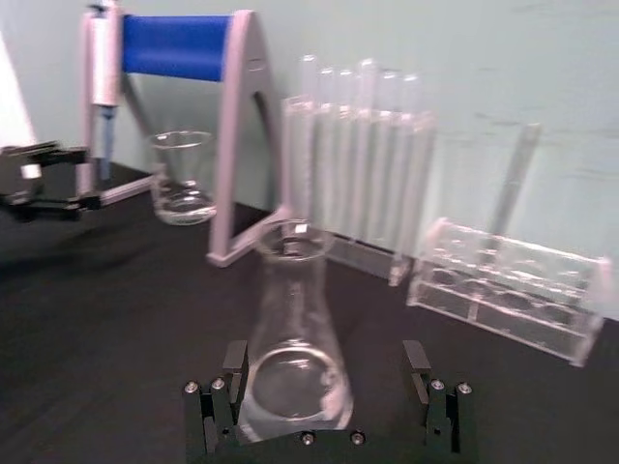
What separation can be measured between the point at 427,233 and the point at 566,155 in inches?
6.48

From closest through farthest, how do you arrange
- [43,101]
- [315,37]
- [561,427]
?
[561,427] < [315,37] < [43,101]

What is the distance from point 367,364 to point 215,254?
222 millimetres

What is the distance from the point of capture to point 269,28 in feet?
1.543

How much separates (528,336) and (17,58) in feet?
3.658

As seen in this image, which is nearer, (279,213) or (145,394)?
(145,394)

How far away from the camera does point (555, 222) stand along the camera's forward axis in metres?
0.378

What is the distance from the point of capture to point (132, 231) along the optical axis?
523 mm

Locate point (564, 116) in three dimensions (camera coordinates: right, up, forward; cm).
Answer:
(23.1, 10.4, 33.9)

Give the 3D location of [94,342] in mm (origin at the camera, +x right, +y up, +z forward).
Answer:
(-192, -100, 341)

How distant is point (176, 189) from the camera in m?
0.523

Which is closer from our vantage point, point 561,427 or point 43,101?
point 561,427

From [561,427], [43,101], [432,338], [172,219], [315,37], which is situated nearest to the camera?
[561,427]

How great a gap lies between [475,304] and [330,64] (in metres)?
0.311

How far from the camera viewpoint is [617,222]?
349mm

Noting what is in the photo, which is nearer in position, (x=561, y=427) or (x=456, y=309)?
(x=561, y=427)

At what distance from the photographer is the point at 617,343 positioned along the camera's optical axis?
35.4 cm

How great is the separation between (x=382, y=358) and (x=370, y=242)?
0.200 metres

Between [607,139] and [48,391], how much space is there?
1.668 feet

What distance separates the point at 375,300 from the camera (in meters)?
0.405

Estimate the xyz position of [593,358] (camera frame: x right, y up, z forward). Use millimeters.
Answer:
(256, -113, 338)

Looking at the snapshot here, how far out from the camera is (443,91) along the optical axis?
0.388 metres

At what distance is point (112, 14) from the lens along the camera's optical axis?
0.460m
